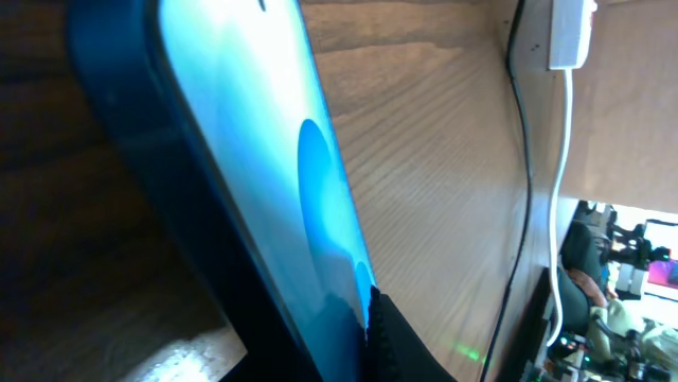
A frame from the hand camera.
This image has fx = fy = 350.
> What's the sideways correction so the jaws line up with the white adapter at pixel (564, 56)?
[A] 210 mm right [B] 210 mm left
A
> Give me the depth of the white adapter at pixel (564, 56).
[A] 115 mm [B] 192 mm [C] 536 mm [D] 321 mm
D
> Along the hand's up/down axis, how far is the white adapter at pixel (564, 56) from the gripper's pointing line?
[A] 45 mm up [B] 45 mm down
A
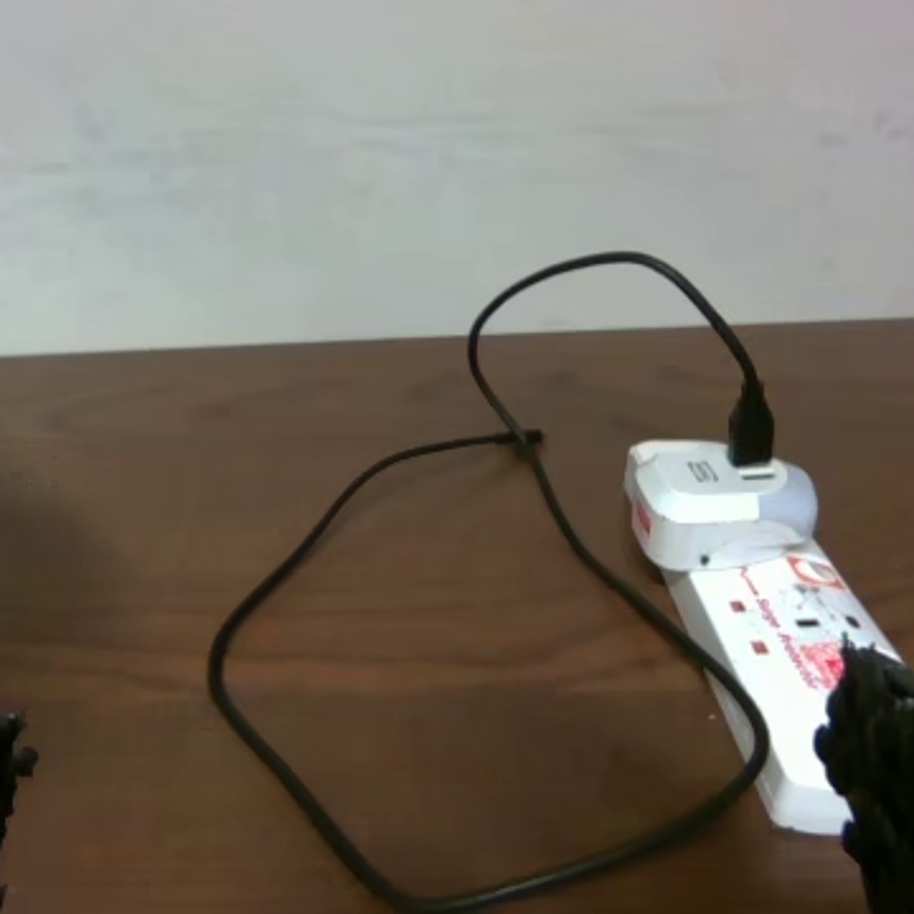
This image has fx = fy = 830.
> What's the sideways correction so the jaws line up with the white adapter at pixel (724, 519)?
[A] 132 mm left [B] 132 mm right
B
> Give me the depth of the white adapter at pixel (724, 519).
[A] 324 mm [B] 509 mm
A
